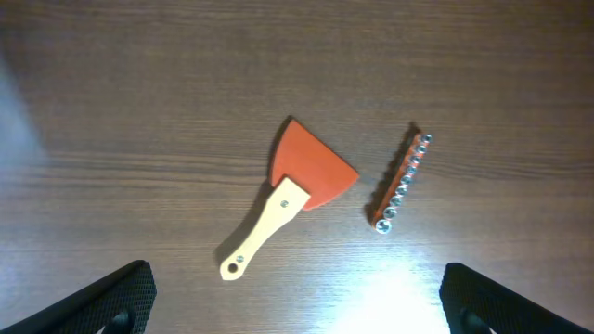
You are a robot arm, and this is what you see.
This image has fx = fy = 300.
Is the orange scraper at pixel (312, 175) leftward or rightward of the gripper? right
The distance from the gripper fingertips to the wooden handle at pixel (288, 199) is what (centimetres)? 23
Does the TCP fall short of the orange scraper after 40 centimetres along its heading? no
